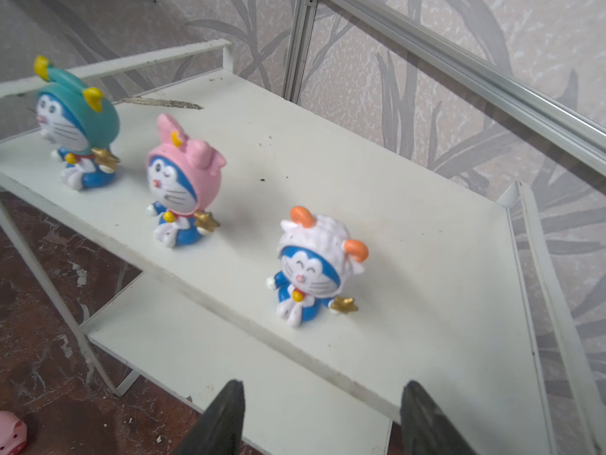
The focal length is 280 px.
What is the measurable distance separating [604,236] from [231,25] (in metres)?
0.694

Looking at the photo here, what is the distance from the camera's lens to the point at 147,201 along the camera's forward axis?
5.86 inches

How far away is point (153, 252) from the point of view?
0.130 m

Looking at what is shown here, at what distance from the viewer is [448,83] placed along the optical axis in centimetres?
41.7

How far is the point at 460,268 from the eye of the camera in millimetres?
170

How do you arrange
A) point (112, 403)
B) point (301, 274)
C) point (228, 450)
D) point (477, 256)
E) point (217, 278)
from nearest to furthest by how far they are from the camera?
point (228, 450)
point (301, 274)
point (217, 278)
point (477, 256)
point (112, 403)

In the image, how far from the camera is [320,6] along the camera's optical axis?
1.999ft

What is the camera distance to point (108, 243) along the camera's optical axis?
5.31 inches

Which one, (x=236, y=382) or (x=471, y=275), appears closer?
(x=236, y=382)

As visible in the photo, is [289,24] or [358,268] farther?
[289,24]

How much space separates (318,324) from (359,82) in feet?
1.791

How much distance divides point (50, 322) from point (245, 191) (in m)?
0.424

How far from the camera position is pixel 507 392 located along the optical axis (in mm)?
122

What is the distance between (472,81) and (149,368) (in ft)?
1.531

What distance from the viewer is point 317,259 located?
98 millimetres

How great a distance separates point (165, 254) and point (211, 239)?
2.0 centimetres

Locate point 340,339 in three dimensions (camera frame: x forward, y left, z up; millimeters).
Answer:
(122, -17, -45)

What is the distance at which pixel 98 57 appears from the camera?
1.752 ft

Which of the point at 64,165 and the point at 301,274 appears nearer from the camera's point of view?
the point at 301,274

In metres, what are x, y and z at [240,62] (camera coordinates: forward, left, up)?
(0.652, 0.137, 0.346)

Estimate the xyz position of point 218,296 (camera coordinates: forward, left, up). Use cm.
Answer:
(12.3, 3.5, -2.8)

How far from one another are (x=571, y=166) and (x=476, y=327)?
30.8cm

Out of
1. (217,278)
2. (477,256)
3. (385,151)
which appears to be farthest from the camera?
(385,151)
